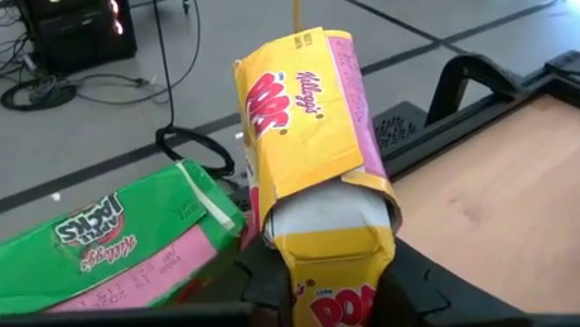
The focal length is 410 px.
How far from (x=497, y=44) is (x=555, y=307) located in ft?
8.67

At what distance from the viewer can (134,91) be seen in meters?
1.95

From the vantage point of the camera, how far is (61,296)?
0.10 meters

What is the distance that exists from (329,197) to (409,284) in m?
0.02

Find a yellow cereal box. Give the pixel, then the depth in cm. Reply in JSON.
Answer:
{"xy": [310, 138], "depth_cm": 8.5}

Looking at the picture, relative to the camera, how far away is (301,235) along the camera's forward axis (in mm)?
77

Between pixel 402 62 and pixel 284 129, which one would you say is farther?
pixel 402 62

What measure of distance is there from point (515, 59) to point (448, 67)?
2.30 meters

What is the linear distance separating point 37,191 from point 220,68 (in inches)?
42.27

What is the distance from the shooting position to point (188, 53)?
2.25 meters

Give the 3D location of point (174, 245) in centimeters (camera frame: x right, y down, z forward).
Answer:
(-3.4, 2.4, 12.0)

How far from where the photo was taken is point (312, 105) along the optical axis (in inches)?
3.58

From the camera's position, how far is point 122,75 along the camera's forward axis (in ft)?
6.73

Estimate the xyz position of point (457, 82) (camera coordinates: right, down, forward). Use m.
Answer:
(0.172, -0.084, 0.422)

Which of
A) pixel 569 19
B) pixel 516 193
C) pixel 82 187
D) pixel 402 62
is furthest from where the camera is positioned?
pixel 569 19

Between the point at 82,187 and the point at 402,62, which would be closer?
the point at 82,187

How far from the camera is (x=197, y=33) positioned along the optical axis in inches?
96.25

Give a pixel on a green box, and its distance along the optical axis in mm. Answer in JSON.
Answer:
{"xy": [83, 254], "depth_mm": 113}

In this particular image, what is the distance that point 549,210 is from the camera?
0.30 meters
